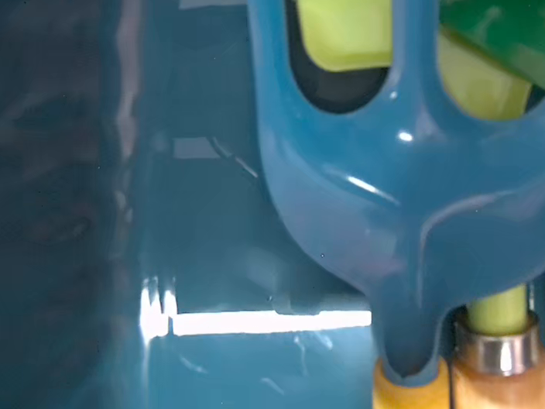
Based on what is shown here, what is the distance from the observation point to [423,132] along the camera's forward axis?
0.089 meters

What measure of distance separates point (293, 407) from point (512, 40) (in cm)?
10.3

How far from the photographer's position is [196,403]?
5.78 inches

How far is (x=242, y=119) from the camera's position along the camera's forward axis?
122 mm

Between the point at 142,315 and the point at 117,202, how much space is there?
29 millimetres

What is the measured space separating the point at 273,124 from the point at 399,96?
0.024 meters

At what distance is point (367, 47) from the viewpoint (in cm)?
10.4

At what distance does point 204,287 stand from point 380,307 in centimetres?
5.5

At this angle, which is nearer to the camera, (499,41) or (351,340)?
(499,41)

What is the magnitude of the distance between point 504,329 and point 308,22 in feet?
0.241

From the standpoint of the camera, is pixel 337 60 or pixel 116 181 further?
pixel 116 181

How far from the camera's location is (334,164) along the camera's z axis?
9.4 cm

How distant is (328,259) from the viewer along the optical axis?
3.86 inches

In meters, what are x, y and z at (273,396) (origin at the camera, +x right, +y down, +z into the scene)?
(0.001, 0.048, 0.143)

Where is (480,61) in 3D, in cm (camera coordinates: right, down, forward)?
(4.2, -2.7, 9.9)

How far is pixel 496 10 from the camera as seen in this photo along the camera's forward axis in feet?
0.304

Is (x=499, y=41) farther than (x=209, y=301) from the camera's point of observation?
No

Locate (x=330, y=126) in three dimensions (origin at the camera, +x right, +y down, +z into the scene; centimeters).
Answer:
(1.1, -1.3, 9.5)

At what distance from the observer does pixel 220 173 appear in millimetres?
127

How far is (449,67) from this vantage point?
0.330 feet
